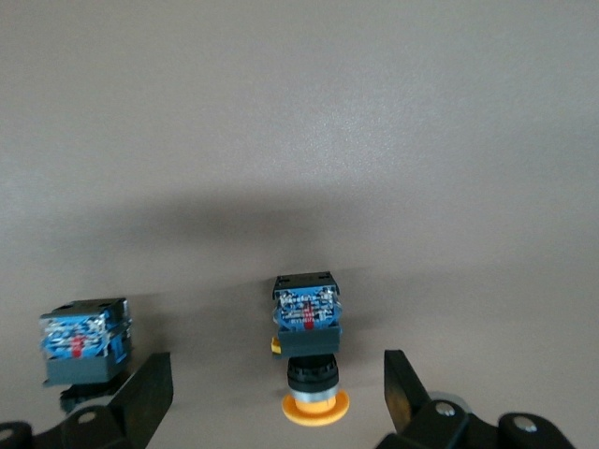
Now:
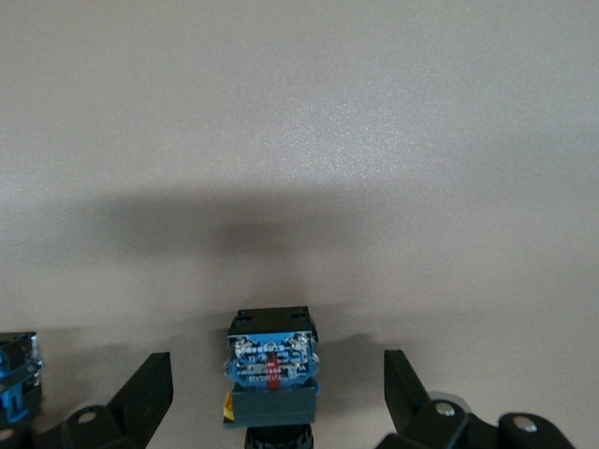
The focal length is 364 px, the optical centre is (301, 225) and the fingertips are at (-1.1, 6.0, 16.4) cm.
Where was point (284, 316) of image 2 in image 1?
[313, 278]
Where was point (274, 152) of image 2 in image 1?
[301, 156]
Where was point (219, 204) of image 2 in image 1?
[260, 196]
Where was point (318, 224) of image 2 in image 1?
[336, 208]
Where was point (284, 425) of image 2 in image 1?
[317, 354]
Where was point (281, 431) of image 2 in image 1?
[315, 359]
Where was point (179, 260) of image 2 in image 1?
[232, 238]
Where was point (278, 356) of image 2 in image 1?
[311, 304]
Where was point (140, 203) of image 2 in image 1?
[201, 198]
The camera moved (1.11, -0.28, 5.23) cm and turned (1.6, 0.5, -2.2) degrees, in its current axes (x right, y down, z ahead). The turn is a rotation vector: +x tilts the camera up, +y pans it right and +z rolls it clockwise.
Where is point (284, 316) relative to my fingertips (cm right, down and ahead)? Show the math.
In image 1: (313, 278)
Lens distortion: small
Without the rotation = (313, 278) rotated by (-1.6, -0.5, 2.2) degrees = (308, 289)
Shift in y = 289 - 316 = -27 px
Pixels from centre = 289 - 225 = 64 px
Depth = (focal length * move down - pixels from centre * move ahead) / shift = (364 * (-0.28) - 64 * 5.23) / (-27) = (-101.92 - 334.72) / (-27) = -436.64 / (-27) = 16.2 cm
Right of the camera = (x - centre x) * depth / focal length = (284 - 301) * 16.2 / 364 = -0.8 cm
Down from the camera = (y - centre y) * depth / focal length = (316 - 225) * 16.2 / 364 = 4.0 cm
Offset = (right, down, depth) - fingertips = (-0.8, 4.0, 16.2) - (-1.1, 6.0, 16.4) = (0.3, -2.0, -0.2) cm
Between the fingers? no
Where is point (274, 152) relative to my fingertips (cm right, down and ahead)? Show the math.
In image 1: (301, 156)
Lens distortion: small
Without the rotation = (301, 156) rotated by (-1.6, -0.5, 2.2) degrees = (300, 166)
Shift in x = 300 - 274 = 26 px
Pixels from centre = 300 - 301 = -1 px
Depth = (focal length * move right - pixels from centre * move ahead) / shift = (364 * 1.11 - (-1) * 5.23) / 26 = (404.04 - (-5.23)) / 26 = 409.27 / 26 = 15.7 cm
Right of the camera = (x - centre x) * depth / focal length = (274 - 301) * 15.7 / 364 = -1.2 cm
Down from the camera = (y - centre y) * depth / focal length = (152 - 225) * 15.7 / 364 = -3.1 cm
Offset = (right, down, depth) - fingertips = (-1.2, -3.1, 15.7) - (-1.1, 6.0, 16.4) = (-0.1, -9.1, -0.7) cm
Between the fingers? no
